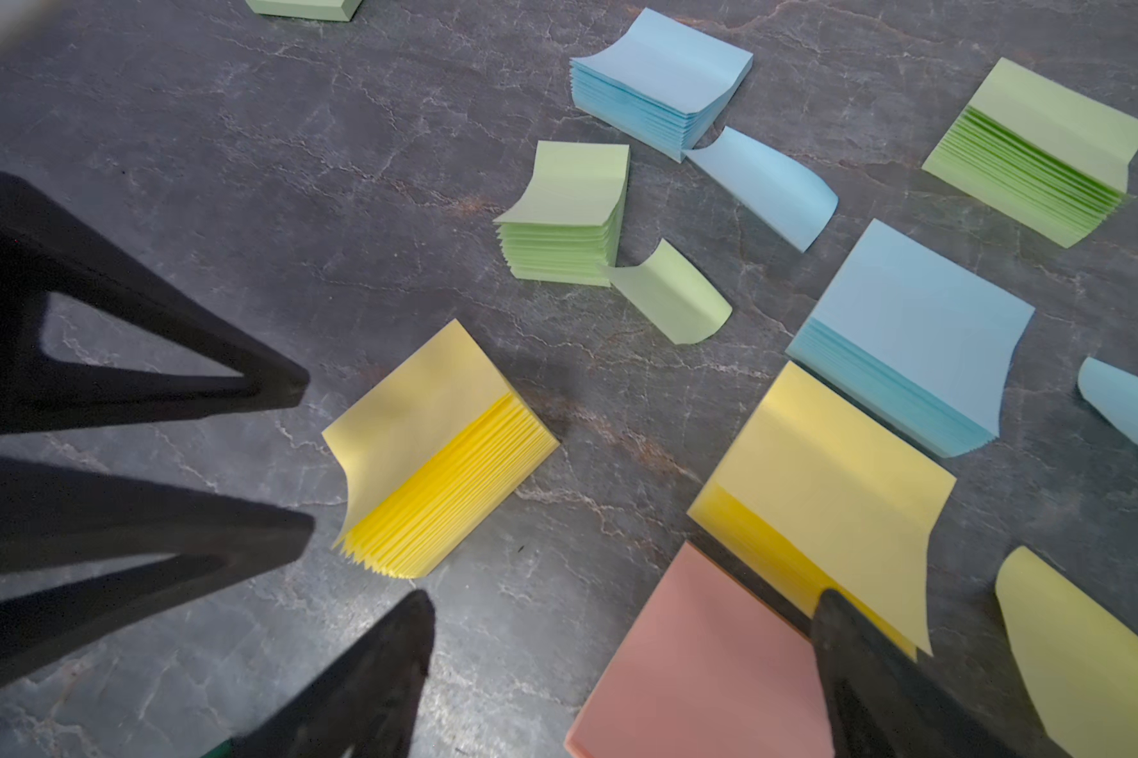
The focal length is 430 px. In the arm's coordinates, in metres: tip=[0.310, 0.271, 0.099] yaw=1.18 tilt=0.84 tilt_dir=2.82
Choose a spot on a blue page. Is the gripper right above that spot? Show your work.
Blue page: at (788, 196)
Going straight down, the gripper lands at: (636, 588)
Offset right in the image ≈ 0.079 m
Offset up in the image ≈ 0.172 m
Image right, in the arm's axes = (cos(yaw), sin(yaw)) = (cos(1.18), sin(1.18)) = (0.381, 0.925)
Image up, in the arm's axes = (-sin(yaw), cos(yaw)) = (-0.925, 0.381)
Move = offset right * image right + offset up * image up = 0.079 * (0.381, 0.925) + 0.172 * (-0.925, 0.381) = (-0.129, 0.139) m
New position = tip + move = (0.310, 0.271) + (-0.129, 0.139) = (0.181, 0.410) m
Length of the move = sqrt((-0.129)^2 + 0.139^2) = 0.190 m
Lined up (within 0.02 m)? 0.190 >= 0.02, so no
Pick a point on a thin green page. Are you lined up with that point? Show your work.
Thin green page: at (664, 286)
Going straight down, the gripper lands at: (636, 588)
Offset right in the image ≈ 0.015 m
Offset up in the image ≈ 0.129 m
Image right, in the arm's axes = (cos(yaw), sin(yaw)) = (cos(1.18), sin(1.18)) = (0.381, 0.925)
Image up, in the arm's axes = (-sin(yaw), cos(yaw)) = (-0.925, 0.381)
Move = offset right * image right + offset up * image up = 0.015 * (0.381, 0.925) + 0.129 * (-0.925, 0.381) = (-0.114, 0.063) m
New position = tip + move = (0.310, 0.271) + (-0.114, 0.063) = (0.196, 0.334) m
Length of the move = sqrt((-0.114)^2 + 0.063^2) = 0.130 m
Lined up (within 0.02 m)? 0.130 >= 0.02, so no
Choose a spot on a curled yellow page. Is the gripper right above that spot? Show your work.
Curled yellow page: at (1121, 710)
Going straight down, the gripper lands at: (636, 588)
Offset right in the image ≈ 0.169 m
Offset up in the image ≈ -0.034 m
Image right, in the arm's axes = (cos(yaw), sin(yaw)) = (cos(1.18), sin(1.18)) = (0.381, 0.925)
Image up, in the arm's axes = (-sin(yaw), cos(yaw)) = (-0.925, 0.381)
Move = offset right * image right + offset up * image up = 0.169 * (0.381, 0.925) + (-0.034) * (-0.925, 0.381) = (0.096, 0.143) m
New position = tip + move = (0.310, 0.271) + (0.096, 0.143) = (0.406, 0.414) m
Length of the move = sqrt(0.096^2 + 0.143^2) = 0.172 m
Lined up (within 0.02 m)? 0.172 >= 0.02, so no
